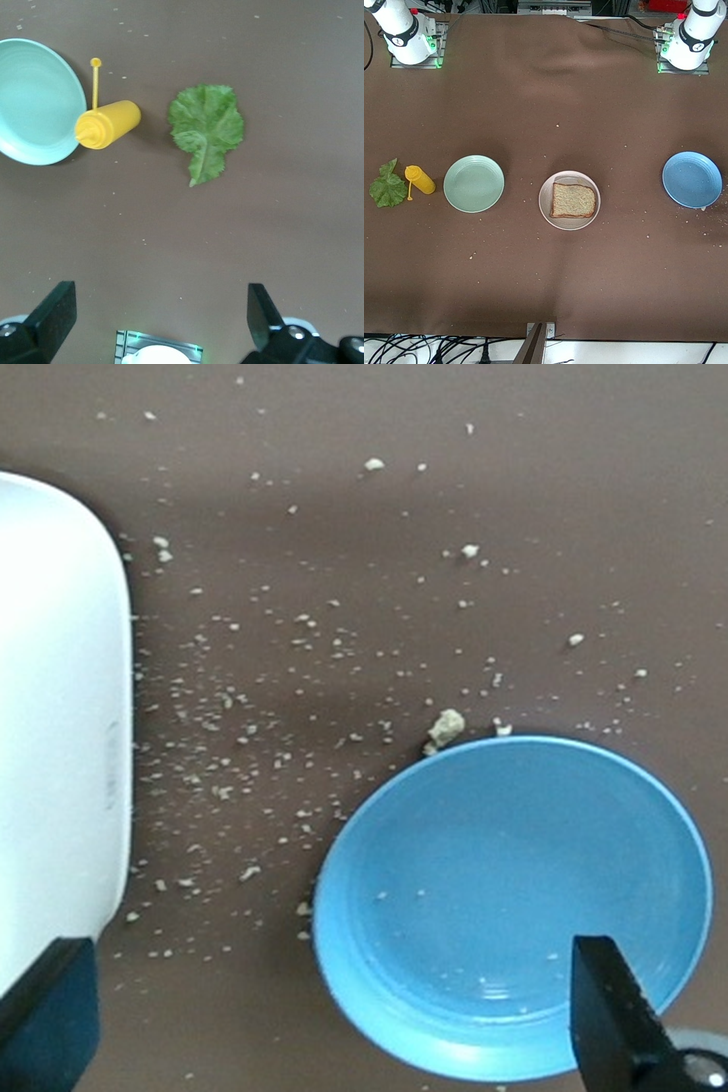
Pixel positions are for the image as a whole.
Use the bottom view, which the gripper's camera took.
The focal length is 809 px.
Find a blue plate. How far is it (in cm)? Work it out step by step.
Pixel: (515, 903)
Opposite edges: (345, 1012), (677, 799)
Size in the image = sqrt((677 - 345)^2 + (1012 - 799)^2) = 394 px
Real size ≈ 19.7 cm
Distance from the camera = focal length * real size / size in the image = 809 * 19.7 / 394 = 40.4 cm
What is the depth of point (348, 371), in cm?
34.3
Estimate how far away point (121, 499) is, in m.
0.353
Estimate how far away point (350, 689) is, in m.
0.384
